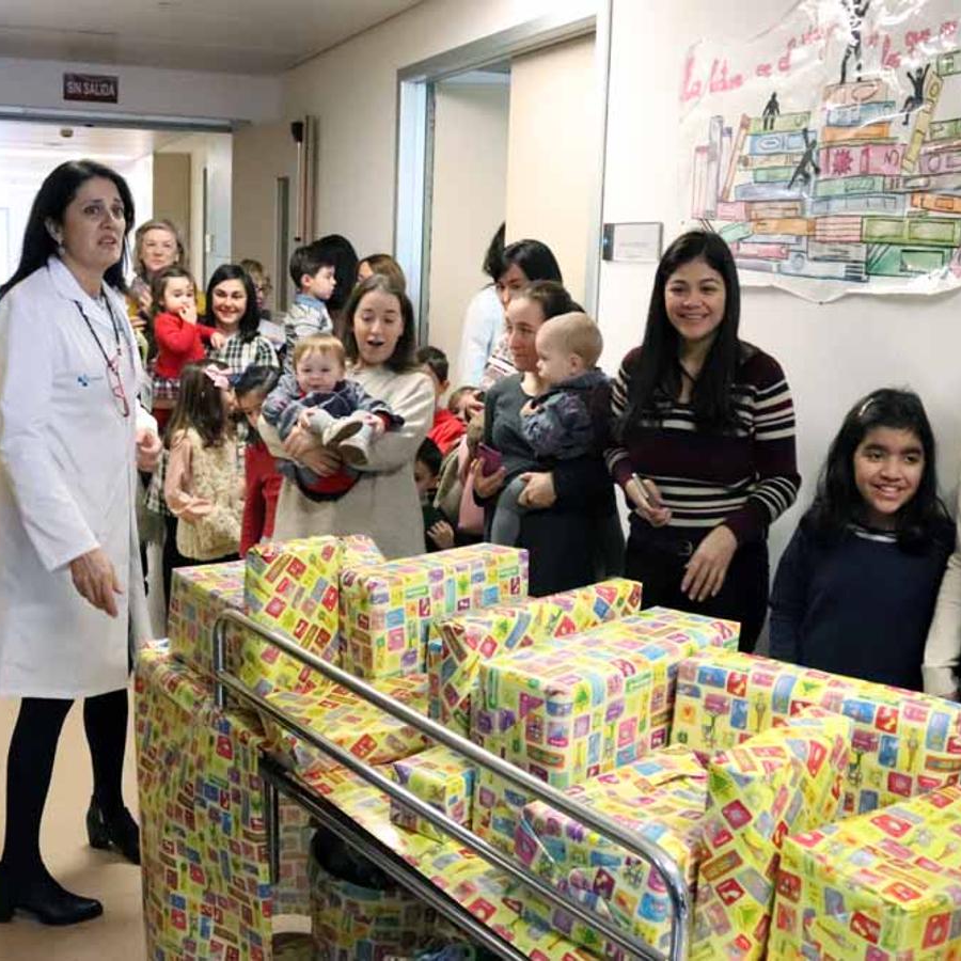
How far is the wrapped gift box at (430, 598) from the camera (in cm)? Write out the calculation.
Endpoints: (341, 628), (527, 593)
Physical size ≈ 25.9 cm
Size in pixels = √((527 - 341)² + (628 - 593)²) = 189 px
Focal length ≈ 1170 px
Distance = focal length · physical size / size in pixels = 1170 · 25.9 / 189 = 160.3 cm
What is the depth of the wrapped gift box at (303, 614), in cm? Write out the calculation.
Endpoints: (309, 537), (309, 690)
Physical size ≈ 21.6 cm
Size in pixels = 690 - 537 = 153 px
Distance = focal length · physical size / size in pixels = 1170 · 21.6 / 153 = 165.2 cm
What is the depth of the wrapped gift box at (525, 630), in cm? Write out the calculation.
Endpoints: (432, 719), (624, 579)
Physical size ≈ 29.1 cm
Size in pixels = √((624 - 432)² + (719 - 579)²) = 238 px
Distance = focal length · physical size / size in pixels = 1170 · 29.1 / 238 = 143.1 cm
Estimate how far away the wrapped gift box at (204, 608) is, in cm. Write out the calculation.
Endpoints: (214, 563), (201, 675)
Physical size ≈ 17.9 cm
Size in pixels = √((214 - 201)² + (675 - 563)²) = 113 px
Distance = focal length · physical size / size in pixels = 1170 · 17.9 / 113 = 185.3 cm
